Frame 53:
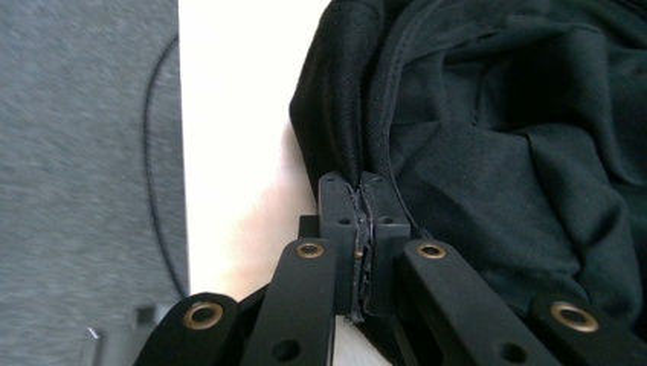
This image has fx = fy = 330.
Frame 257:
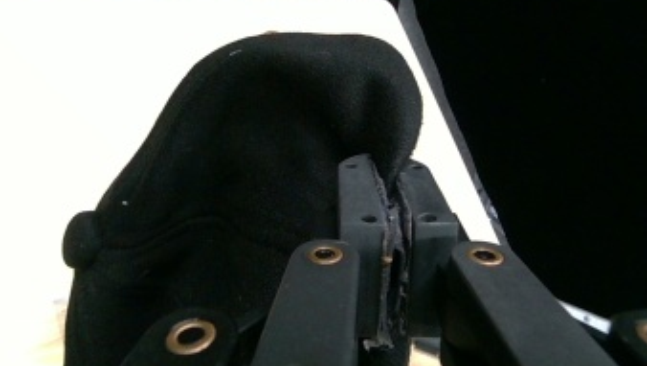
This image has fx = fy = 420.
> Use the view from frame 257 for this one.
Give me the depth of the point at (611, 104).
It's roughly 110.2 centimeters from the lens.
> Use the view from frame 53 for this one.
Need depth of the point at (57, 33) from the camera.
It's roughly 80.3 centimeters from the lens.
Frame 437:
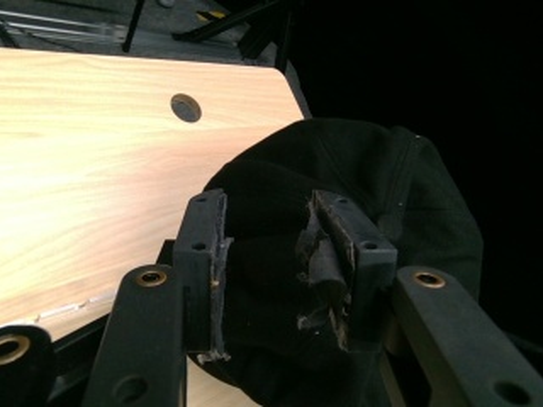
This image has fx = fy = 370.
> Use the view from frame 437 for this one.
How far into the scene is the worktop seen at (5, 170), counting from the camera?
It's about 35.2 centimeters away.
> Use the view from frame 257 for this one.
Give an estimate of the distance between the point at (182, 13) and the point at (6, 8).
The distance is about 16.3 centimeters.
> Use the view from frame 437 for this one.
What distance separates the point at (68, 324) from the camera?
That's 33.8 centimeters.
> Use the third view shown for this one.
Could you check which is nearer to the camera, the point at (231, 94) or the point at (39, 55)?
I'd say the point at (39, 55).
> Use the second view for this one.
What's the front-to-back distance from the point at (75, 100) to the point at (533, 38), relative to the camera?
Estimated 87.8 centimeters.
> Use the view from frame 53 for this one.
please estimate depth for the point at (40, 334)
The point at (40, 334) sits about 68.9 centimeters away.
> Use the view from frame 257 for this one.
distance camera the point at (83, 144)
Its depth is about 39.1 centimeters.
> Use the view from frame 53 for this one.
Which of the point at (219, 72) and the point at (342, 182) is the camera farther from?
The point at (219, 72) is farther.
